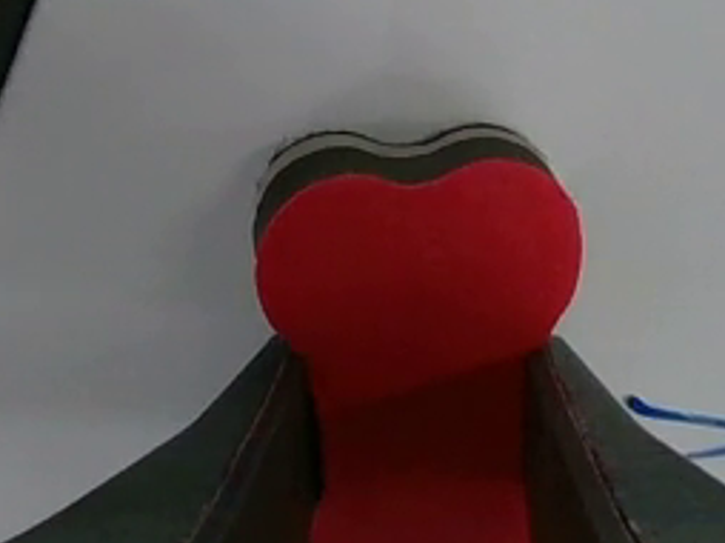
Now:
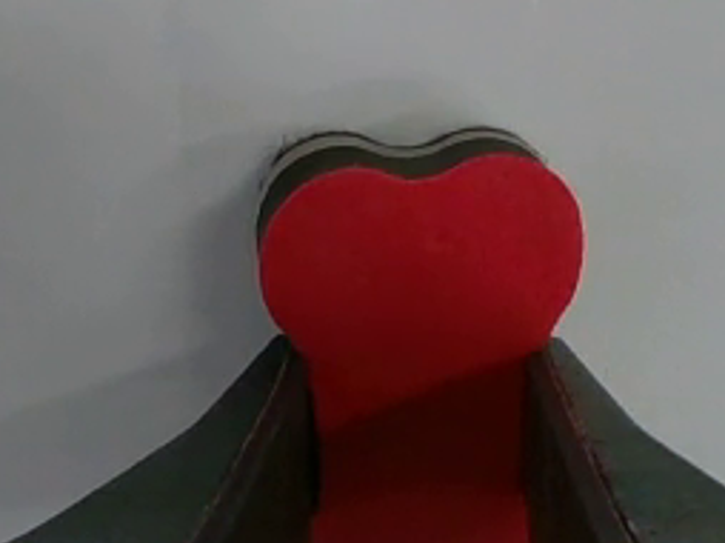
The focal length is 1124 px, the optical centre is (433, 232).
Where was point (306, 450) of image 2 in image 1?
on the gripper
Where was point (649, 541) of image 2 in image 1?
on the gripper
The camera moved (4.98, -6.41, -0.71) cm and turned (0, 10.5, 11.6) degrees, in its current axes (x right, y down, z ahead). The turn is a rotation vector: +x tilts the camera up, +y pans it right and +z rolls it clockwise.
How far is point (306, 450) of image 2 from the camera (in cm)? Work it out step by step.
Same point in image 1: it moves with the camera, so can't triangulate
Estimated depth ≈ 12.5 cm
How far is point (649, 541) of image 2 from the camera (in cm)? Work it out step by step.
Same point in image 1: it moves with the camera, so can't triangulate
Estimated depth ≈ 8.1 cm
